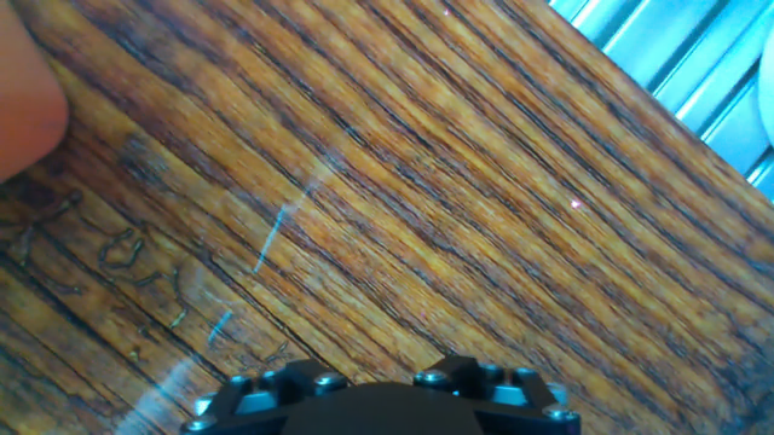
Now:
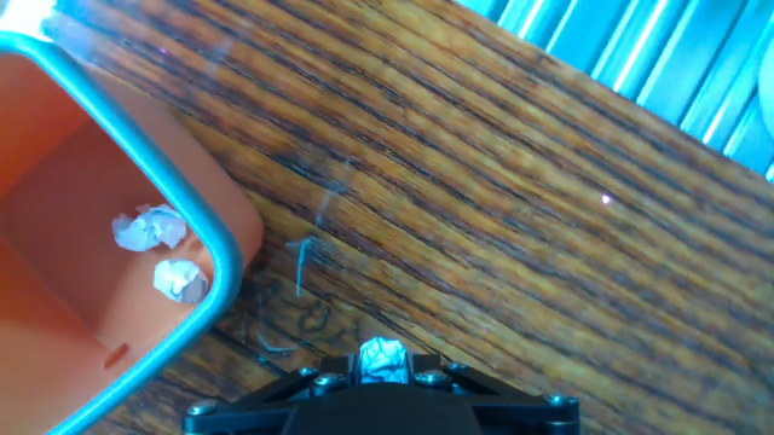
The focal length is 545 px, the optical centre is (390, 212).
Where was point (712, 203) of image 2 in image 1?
[673, 199]
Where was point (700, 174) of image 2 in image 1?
[663, 157]
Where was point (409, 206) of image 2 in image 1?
[274, 126]
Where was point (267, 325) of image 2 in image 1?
[57, 248]
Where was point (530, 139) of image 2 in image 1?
[451, 70]
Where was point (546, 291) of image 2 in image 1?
[435, 270]
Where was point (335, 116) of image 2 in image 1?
out of view
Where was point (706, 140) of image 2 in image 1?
[680, 119]
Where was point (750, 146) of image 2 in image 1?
[735, 139]
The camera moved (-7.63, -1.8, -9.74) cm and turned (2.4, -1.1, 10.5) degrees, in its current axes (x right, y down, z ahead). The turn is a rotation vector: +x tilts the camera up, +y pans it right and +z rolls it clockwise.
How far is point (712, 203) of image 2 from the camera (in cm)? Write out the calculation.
In image 1: (673, 199)
Lens distortion: small
Corrected for the turn = (673, 199) rotated by (-2.4, 1.1, -10.5) degrees = (681, 169)
Disparity in y = 169 - 203 = -34 px
Pixels from centre = 169 - 212 = -43 px
Depth = (focal length * move down - pixels from centre * move ahead) / disparity = (545 * (-1.8) - (-43) * (-9.74)) / (-34) = (-981 - 418.82) / (-34) = -1399.82 / (-34) = 41.2 cm
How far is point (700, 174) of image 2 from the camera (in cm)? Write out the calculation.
In image 1: (663, 157)
Lens distortion: small
Corrected for the turn = (663, 157) rotated by (-2.4, 1.1, -10.5) degrees = (662, 130)
Disparity in y = 130 - 174 = -44 px
Pixels from centre = 130 - 212 = -82 px
Depth = (focal length * move down - pixels from centre * move ahead) / disparity = (545 * (-1.8) - (-82) * (-9.74)) / (-44) = (-981 - 798.68) / (-44) = -1779.68 / (-44) = 40.4 cm
